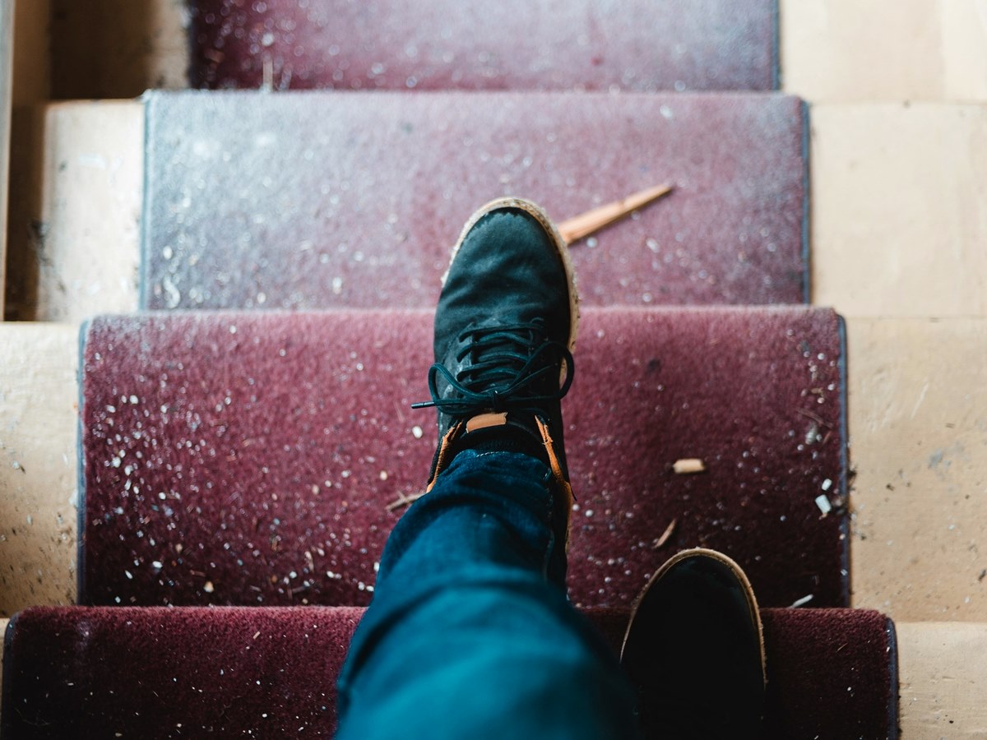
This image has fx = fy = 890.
the dark blue sneaker at column 503, row 337 grasp width: 4.6 inches
range to the red carpet runner at column 351, row 444: 28.2 inches
sensor-to-wooden splinter at column 608, row 213 distance: 31.3 inches
the dark shoelace observed depth: 28.8 inches
the wooden splinter at column 608, row 213 breadth: 0.7 inches
